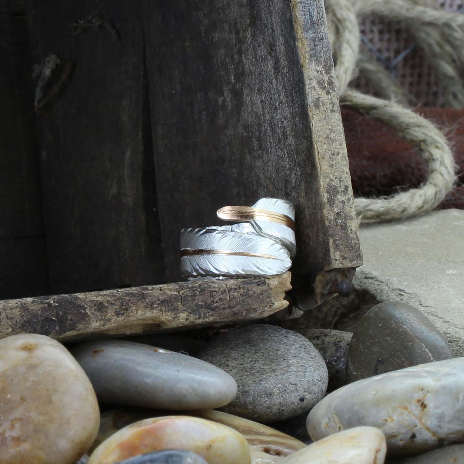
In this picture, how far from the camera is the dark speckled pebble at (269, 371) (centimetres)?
17.4 cm
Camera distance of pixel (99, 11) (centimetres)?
23.4 cm
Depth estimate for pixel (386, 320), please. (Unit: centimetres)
17.8 cm
